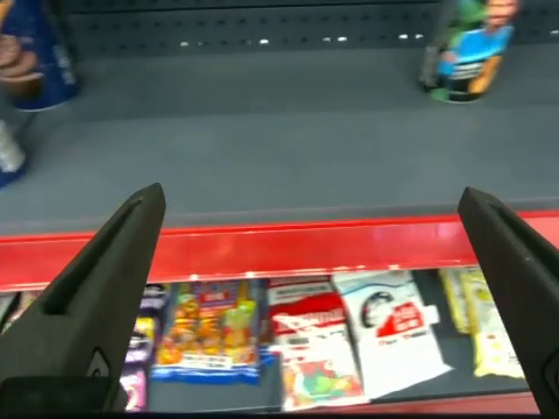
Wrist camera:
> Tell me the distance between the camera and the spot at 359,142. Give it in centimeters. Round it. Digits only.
34
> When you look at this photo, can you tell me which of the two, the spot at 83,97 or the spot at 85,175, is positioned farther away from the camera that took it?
spot at 83,97
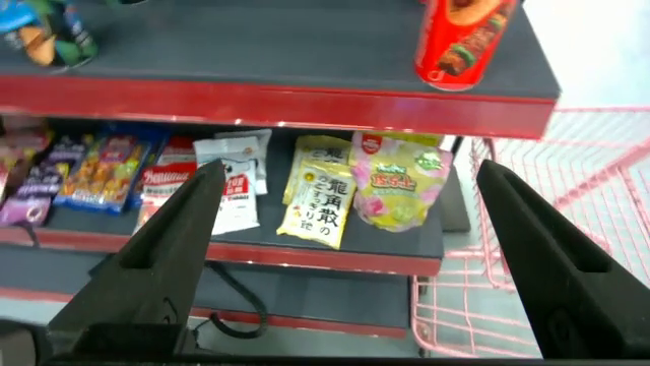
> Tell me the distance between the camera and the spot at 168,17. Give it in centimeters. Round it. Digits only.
41
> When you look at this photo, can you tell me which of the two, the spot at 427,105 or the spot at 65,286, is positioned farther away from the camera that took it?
spot at 65,286
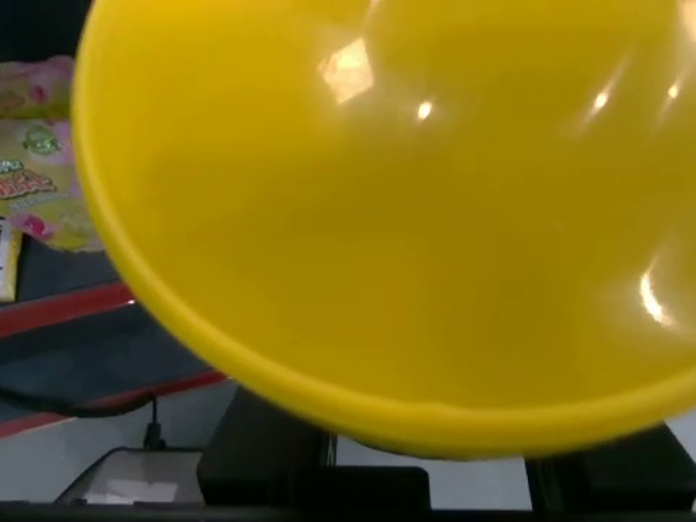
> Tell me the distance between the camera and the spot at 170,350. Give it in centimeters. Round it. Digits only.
105
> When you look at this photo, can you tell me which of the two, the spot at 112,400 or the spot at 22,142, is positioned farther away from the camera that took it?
spot at 112,400
